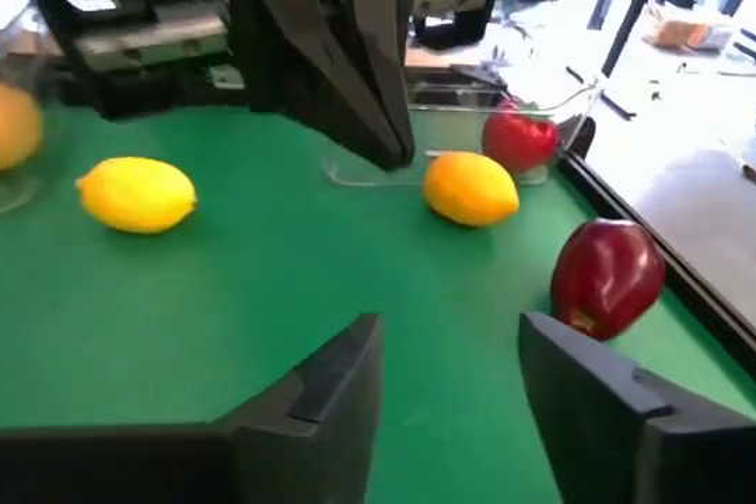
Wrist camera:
Check whether the yellow plastic lemon at (137,193) lies right of the TCP. (yes/no)
Answer:
no
Check whether the red fruit at (608,280) lies right of the TCP. (yes/no)
Answer:
yes
